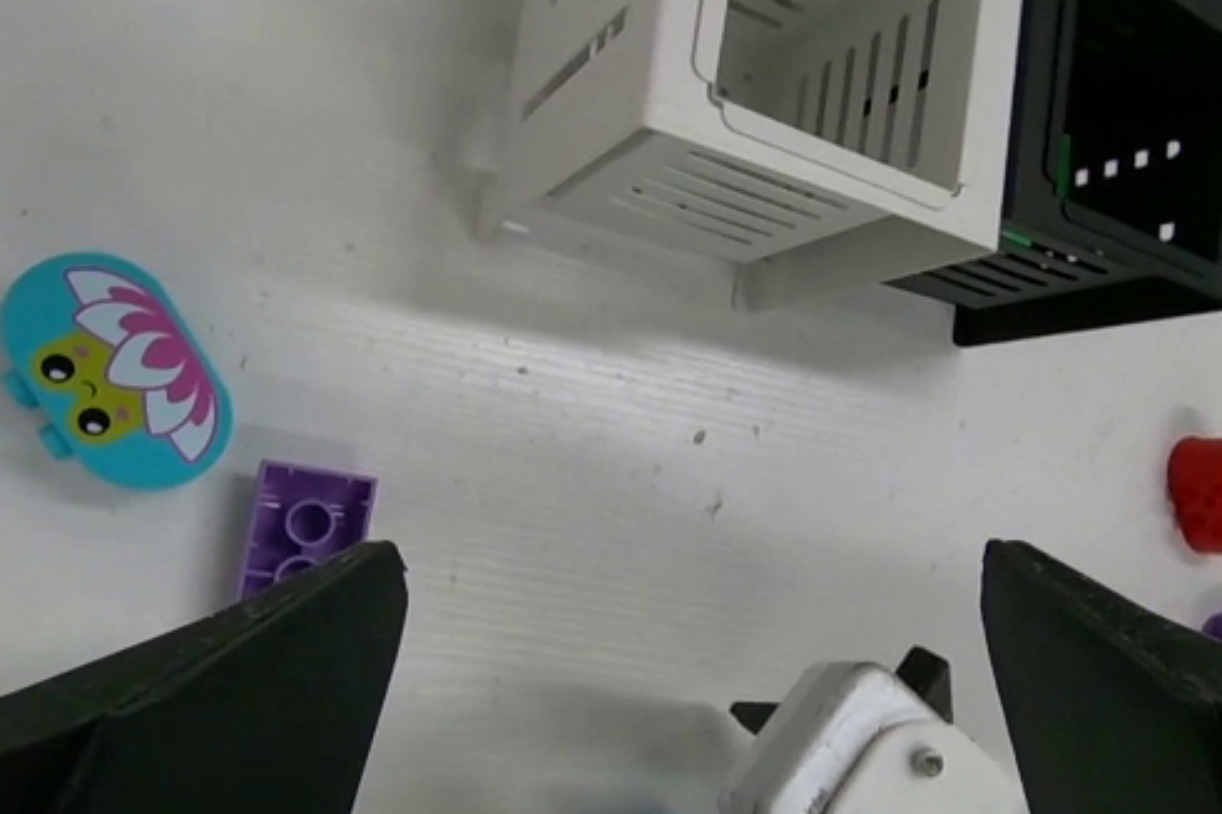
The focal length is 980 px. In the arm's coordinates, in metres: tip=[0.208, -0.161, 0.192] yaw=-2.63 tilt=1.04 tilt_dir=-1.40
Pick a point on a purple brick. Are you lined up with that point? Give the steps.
Purple brick: pixel (309, 511)
Spot straight below the gripper: (415, 538)
Offset right in the picture ≈ -0.034 m
Offset up in the picture ≈ 0.009 m
Picture right, in the arm's axes = (cos(yaw), sin(yaw)) = (cos(-2.63), sin(-2.63)) = (-0.872, -0.490)
Picture up, in the arm's axes = (-sin(yaw), cos(yaw)) = (0.490, -0.872)
Move = offset right * picture right + offset up * picture up = -0.034 * (-0.872, -0.490) + 0.009 * (0.490, -0.872) = (0.034, 0.009) m
Target = tip + move = (0.208, -0.161) + (0.034, 0.009) = (0.242, -0.152) m
Length of the move = sqrt(0.034^2 + 0.009^2) = 0.035 m
Lined up (within 0.02 m)? 0.035 >= 0.02, so no
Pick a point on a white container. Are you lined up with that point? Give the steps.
White container: pixel (762, 75)
Spot straight below the gripper: (415, 538)
Offset right in the picture ≈ 0.110 m
Offset up in the picture ≈ 0.162 m
Picture right, in the arm's axes = (cos(yaw), sin(yaw)) = (cos(-2.63), sin(-2.63)) = (-0.872, -0.490)
Picture up, in the arm's axes = (-sin(yaw), cos(yaw)) = (0.490, -0.872)
Move = offset right * picture right + offset up * picture up = 0.110 * (-0.872, -0.490) + 0.162 * (0.490, -0.872) = (-0.017, -0.195) m
Target = tip + move = (0.208, -0.161) + (-0.017, -0.195) = (0.191, -0.356) m
Length of the move = sqrt((-0.017)^2 + (-0.195)^2) = 0.196 m
Lined up (within 0.02 m)? 0.196 >= 0.02, so no
